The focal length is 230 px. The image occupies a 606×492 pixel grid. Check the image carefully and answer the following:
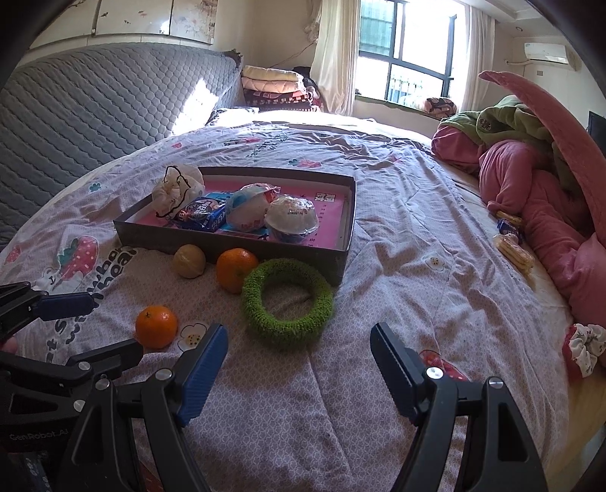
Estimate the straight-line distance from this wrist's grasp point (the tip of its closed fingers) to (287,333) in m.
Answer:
0.025

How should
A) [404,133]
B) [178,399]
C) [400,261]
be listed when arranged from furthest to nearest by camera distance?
[404,133] > [400,261] > [178,399]

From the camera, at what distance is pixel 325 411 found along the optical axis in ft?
0.416

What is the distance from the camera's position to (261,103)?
1602 millimetres

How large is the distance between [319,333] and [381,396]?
6.4cm

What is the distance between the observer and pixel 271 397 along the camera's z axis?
0.134 meters

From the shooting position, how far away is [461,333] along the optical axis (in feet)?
0.574

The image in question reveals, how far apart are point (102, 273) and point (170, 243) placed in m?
0.103

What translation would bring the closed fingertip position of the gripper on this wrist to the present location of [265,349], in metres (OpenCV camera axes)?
(-0.027, 0.025, 0.032)

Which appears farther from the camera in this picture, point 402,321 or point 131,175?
point 131,175

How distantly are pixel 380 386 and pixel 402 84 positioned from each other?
12.497 ft

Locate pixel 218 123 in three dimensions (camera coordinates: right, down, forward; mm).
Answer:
(-368, -632, 853)

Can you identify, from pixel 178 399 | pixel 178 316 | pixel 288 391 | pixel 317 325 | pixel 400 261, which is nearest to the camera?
pixel 178 399

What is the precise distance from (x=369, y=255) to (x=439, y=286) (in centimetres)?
8.8

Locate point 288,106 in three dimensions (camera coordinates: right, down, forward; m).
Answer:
(-0.106, -1.326, 1.624)

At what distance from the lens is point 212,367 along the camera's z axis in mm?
94

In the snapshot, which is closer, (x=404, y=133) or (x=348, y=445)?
(x=348, y=445)

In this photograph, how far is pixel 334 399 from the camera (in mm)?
132

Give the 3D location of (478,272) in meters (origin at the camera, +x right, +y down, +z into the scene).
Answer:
(0.228, 0.009, 0.235)

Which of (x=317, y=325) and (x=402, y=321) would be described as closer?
(x=317, y=325)

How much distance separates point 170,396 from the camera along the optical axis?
0.065m

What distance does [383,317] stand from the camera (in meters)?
0.187

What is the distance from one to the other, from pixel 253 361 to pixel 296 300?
6.2 cm

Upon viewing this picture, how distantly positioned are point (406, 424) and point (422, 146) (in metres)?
0.991

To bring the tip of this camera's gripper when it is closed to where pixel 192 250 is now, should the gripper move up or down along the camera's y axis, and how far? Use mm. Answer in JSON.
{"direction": "up", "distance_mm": 51}

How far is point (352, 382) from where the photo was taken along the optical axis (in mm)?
142

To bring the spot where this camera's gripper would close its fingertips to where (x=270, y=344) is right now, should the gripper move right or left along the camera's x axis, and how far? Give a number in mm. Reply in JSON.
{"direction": "left", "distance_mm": 24}
